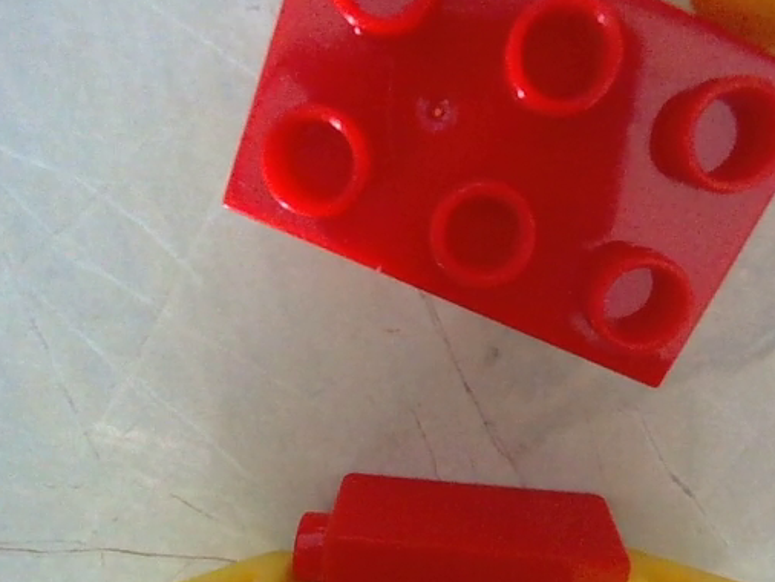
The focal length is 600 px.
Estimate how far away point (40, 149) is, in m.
0.07
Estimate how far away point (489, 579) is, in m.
0.07
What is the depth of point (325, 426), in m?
0.09
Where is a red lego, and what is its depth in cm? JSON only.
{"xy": [555, 155], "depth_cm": 5.3}
